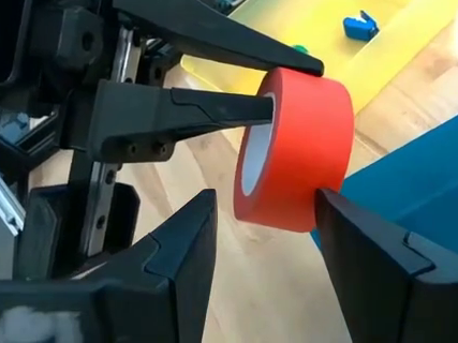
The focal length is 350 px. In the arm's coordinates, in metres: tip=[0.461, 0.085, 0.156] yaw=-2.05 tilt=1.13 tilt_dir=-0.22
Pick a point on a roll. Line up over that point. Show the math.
Roll: pixel (294, 152)
Going straight down, the gripper lands at: (279, 211)
Gap right in the picture: about 0.011 m
Gap up in the picture: about 0.012 m
Picture right, in the arm's axes = (cos(yaw), sin(yaw)) = (cos(-2.05), sin(-2.05)) = (-0.461, -0.887)
Picture up, in the arm's axes = (-sin(yaw), cos(yaw)) = (0.887, -0.461)
Move = gap right * picture right + gap up * picture up = 0.011 * (-0.461, -0.887) + 0.012 * (0.887, -0.461) = (0.006, -0.015) m
New position = tip + move = (0.461, 0.085) + (0.006, -0.015) = (0.467, 0.070) m
Distance to move = sqrt(0.006^2 + (-0.015)^2) = 0.016 m
Lined up before the move (within 0.02 m)? 0.016 < 0.02, so yes
